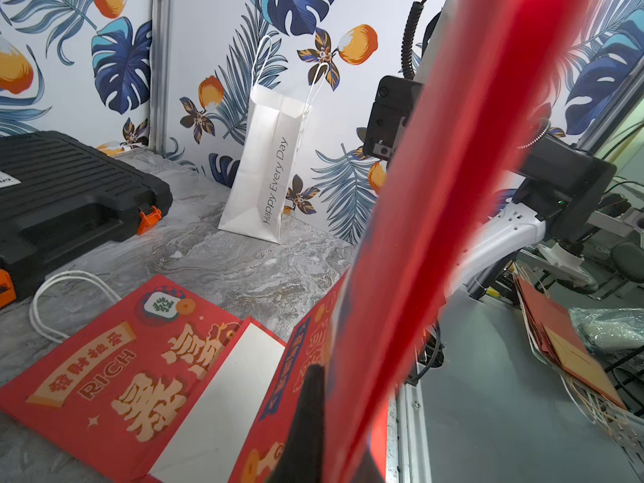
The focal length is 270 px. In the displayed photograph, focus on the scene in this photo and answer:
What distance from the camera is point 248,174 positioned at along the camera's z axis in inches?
22.04

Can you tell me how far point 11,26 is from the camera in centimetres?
43.8

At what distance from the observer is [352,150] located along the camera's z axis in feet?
2.315

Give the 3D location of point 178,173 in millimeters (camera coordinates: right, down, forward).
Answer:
(-385, -174, 729)

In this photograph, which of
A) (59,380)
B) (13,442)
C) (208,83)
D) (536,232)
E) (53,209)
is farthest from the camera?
(208,83)

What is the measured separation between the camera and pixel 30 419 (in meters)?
0.281

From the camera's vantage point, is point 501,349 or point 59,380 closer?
point 59,380

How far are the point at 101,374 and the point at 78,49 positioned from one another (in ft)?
1.980

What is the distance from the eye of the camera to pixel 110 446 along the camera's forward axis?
11.29 inches

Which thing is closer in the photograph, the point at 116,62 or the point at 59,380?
the point at 59,380

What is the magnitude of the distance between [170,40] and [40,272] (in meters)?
0.626

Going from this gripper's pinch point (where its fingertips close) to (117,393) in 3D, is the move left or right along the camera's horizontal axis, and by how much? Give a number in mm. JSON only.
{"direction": "left", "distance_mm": 234}

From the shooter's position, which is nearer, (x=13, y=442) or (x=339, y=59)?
(x=13, y=442)

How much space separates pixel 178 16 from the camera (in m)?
0.662

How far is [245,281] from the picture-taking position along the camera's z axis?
522 millimetres

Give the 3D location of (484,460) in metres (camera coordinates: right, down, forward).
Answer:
(0.242, 0.304, 0.413)

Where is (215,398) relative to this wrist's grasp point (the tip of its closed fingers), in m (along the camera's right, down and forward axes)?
(-0.136, 0.138, 0.254)

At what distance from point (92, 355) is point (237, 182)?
339 millimetres

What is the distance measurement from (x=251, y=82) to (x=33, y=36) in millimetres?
396

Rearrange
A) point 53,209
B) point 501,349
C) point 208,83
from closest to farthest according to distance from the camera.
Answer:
point 53,209
point 501,349
point 208,83

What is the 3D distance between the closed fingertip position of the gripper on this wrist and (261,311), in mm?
405

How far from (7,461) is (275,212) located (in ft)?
1.530

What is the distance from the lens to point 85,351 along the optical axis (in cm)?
33.7

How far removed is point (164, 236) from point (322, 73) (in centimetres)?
49.5

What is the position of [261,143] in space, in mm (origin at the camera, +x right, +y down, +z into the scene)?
(-121, -184, 535)

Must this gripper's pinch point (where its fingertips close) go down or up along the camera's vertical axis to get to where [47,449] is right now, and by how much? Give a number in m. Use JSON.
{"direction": "down", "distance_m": 0.139}

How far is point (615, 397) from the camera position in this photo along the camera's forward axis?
23.69 inches
